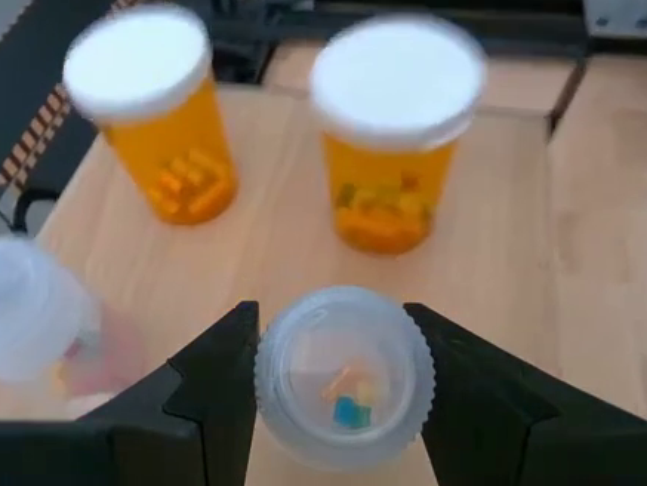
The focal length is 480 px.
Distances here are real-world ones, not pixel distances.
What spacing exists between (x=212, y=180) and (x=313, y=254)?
0.046m

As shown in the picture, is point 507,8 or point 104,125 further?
point 507,8

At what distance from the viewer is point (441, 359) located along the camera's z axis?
0.278ft

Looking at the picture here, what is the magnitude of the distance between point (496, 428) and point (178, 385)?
0.148 feet

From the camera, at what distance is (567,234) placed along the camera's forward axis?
1.134 feet

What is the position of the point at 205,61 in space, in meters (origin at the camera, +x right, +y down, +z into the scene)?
(-0.036, -0.054, 0.141)

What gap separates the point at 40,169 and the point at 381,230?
166.4cm

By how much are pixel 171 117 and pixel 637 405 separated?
0.968 feet

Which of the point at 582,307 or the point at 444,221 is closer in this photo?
the point at 444,221

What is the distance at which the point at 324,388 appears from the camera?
8.3 centimetres

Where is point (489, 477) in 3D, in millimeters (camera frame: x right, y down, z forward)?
(24, 34, 70)

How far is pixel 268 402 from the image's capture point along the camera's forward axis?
0.271 ft

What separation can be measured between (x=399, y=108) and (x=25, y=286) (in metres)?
0.101

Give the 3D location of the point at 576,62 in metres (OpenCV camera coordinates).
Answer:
(0.221, -0.158, 0.437)

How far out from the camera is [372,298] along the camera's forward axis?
0.294 ft

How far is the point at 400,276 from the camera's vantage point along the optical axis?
0.171 m

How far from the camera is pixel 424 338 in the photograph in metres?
0.092

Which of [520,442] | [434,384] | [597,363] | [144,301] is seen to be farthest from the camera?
[597,363]

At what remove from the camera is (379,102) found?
12.5 centimetres

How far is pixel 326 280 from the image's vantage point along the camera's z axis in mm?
171

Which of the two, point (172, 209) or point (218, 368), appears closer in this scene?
point (218, 368)

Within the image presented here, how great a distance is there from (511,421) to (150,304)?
0.136m

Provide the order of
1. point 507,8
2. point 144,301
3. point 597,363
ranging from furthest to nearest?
point 507,8 → point 597,363 → point 144,301
